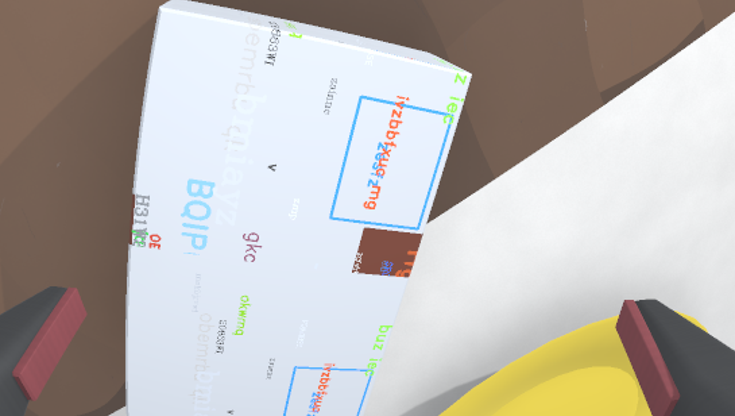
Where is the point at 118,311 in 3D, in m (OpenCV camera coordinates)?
(-0.091, 0.039, 0.183)

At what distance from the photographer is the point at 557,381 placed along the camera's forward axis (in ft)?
0.83

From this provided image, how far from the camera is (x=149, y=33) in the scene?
0.15 meters

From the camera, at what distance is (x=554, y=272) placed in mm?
225

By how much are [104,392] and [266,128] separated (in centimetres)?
14.2

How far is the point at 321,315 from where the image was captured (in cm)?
16.1

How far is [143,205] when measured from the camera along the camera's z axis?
0.437ft

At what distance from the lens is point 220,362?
16.0 cm

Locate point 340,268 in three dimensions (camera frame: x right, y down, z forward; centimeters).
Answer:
(-0.8, 1.7, 15.5)

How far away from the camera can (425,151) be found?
14.6 centimetres

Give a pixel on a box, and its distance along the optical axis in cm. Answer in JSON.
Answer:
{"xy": [275, 216], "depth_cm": 14.3}

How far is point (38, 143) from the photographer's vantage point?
0.15 m
